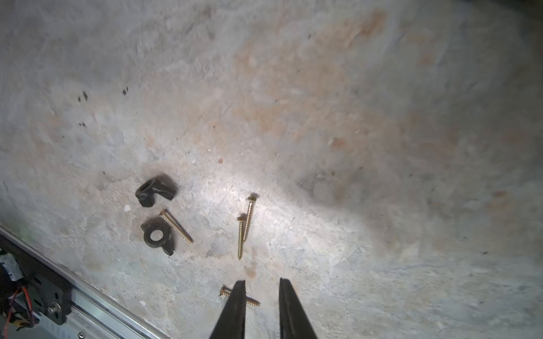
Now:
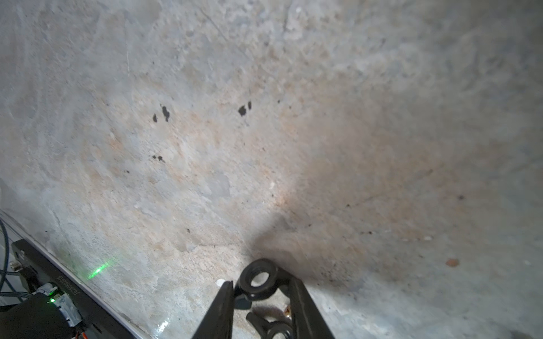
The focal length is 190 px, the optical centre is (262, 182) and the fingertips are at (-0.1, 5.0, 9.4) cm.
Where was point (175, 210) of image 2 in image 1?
[95, 159]
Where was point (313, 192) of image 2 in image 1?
[162, 134]
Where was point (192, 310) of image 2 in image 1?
[111, 238]
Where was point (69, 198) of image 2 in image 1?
[18, 165]
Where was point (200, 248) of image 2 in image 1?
[112, 184]
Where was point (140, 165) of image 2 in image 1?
[71, 131]
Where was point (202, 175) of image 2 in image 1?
[108, 132]
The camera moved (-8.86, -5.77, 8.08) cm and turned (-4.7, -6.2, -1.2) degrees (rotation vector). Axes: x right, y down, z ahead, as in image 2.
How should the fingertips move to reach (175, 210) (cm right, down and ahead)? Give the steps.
Same point in image 1: (95, 159)
Lens distortion: small
With the camera's turn undone = (95, 159) rotated by (4.7, 6.2, 1.2) degrees = (127, 142)
Shift in y = 142 - 210 = -68 px
Pixels from centre = 142 - 182 = -40 px
Depth = (focal length × move down - pixels from centre × move ahead) / shift = (190 × (-5.77) - (-40) × 8.08) / (-68) = (-1096.3 - (-323.2)) / (-68) = -773.1 / (-68) = 11.4 cm
Right of the camera ≈ -5.2 cm
Down from the camera ≈ 1.5 cm
From the fingertips = (right, down, depth) - fingertips = (-5.2, 1.5, 11.4) - (-0.1, 5.0, 9.4) = (-5.1, -3.5, 2.0) cm
If I closed now, would that point be between the fingertips? no
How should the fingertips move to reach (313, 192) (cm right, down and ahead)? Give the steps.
Same point in image 1: (162, 134)
Lens distortion: small
With the camera's turn undone = (162, 134) rotated by (4.7, 6.2, 1.2) degrees = (186, 118)
Shift in x = 186 - 313 = -127 px
Pixels from centre = 186 - 262 = -76 px
Depth = (focal length × move right - pixels from centre × move ahead) / shift = (190 × (-8.86) - (-76) × 8.08) / (-127) = (-1683.4 - (-614.08)) / (-127) = -1069.32 / (-127) = 8.4 cm
Right of the camera = (x - centre x) × depth / focal length = (313 - 262) × 8.4 / 190 = 2.3 cm
Down from the camera = (y - centre y) × depth / focal length = (192 - 182) × 8.4 / 190 = 0.4 cm
From the fingertips = (right, down, depth) - fingertips = (2.3, 0.4, 8.4) - (-0.1, 5.0, 9.4) = (2.4, -4.6, -1.0) cm
If I closed now, would that point be between the fingertips? no
